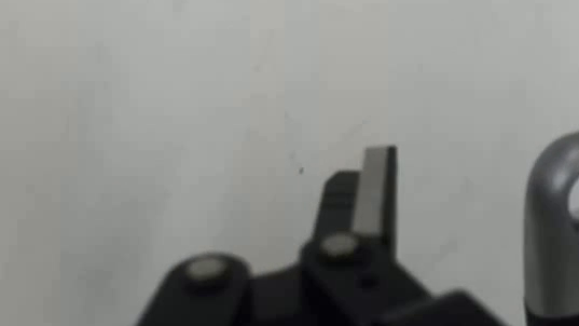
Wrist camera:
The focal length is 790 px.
larger camera distance the point at (180, 272) or the point at (546, 180) ... the point at (546, 180)
viewer distance to the point at (353, 273) ... 117 mm
the point at (270, 18) observed depth ... 319 mm
